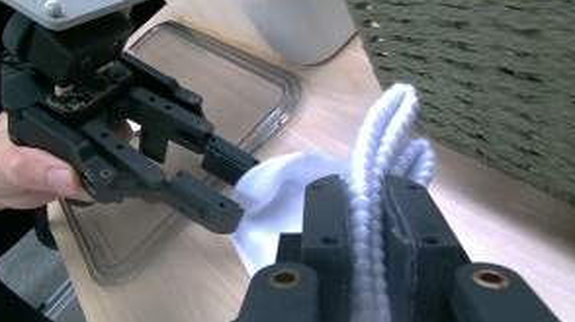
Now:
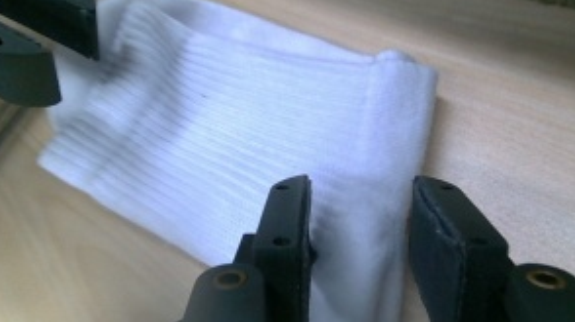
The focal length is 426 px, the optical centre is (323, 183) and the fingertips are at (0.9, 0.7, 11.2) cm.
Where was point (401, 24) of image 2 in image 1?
[472, 201]
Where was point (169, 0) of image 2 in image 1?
[307, 159]
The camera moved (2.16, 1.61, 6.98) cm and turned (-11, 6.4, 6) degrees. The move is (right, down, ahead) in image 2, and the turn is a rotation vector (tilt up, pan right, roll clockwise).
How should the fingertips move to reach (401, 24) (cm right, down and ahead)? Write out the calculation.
Same point in image 1: (472, 201)
Lens distortion: small
With the camera's turn undone = (472, 201) rotated by (11, -6.4, -6) degrees = (419, 106)
Shift in y = 106 - 24 = 82 px
Pixels from centre = 106 - 183 = -77 px
Depth = (focal length · move down - pixels from centre · move ahead) / shift = (426 · 1.61 - (-77) · 6.98) / 82 = (685.86 - (-537.46)) / 82 = 1223.32 / 82 = 14.9 cm
Right of the camera = (x - centre x) · depth / focal length = (401 - 323) · 14.9 / 426 = 2.7 cm
Down from the camera = (y - centre y) · depth / focal length = (24 - 183) · 14.9 / 426 = -5.6 cm
Offset = (right, down, depth) - fingertips = (2.7, -5.6, 14.9) - (0.9, 0.7, 11.2) = (1.8, -6.3, 3.7) cm
Is that point where the fingertips would close? no
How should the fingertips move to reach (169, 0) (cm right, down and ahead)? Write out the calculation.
Same point in image 1: (307, 159)
Lens distortion: small
With the camera's turn undone = (307, 159) rotated by (11, -6.4, -6) degrees = (251, 79)
Shift in x = 251 - 169 = 82 px
Pixels from centre = 251 - 323 = -72 px
Depth = (focal length · move right - pixels from centre · move ahead) / shift = (426 · 2.16 - (-72) · 6.98) / 82 = (920.16 - (-502.56)) / 82 = 1422.72 / 82 = 17.4 cm
Right of the camera = (x - centre x) · depth / focal length = (169 - 323) · 17.4 / 426 = -6.3 cm
Down from the camera = (y - centre y) · depth / focal length = (0 - 183) · 17.4 / 426 = -7.5 cm
Offset = (right, down, depth) - fingertips = (-6.3, -7.5, 17.4) - (0.9, 0.7, 11.2) = (-7.2, -8.2, 6.2) cm
Is that point where the fingertips would close? no
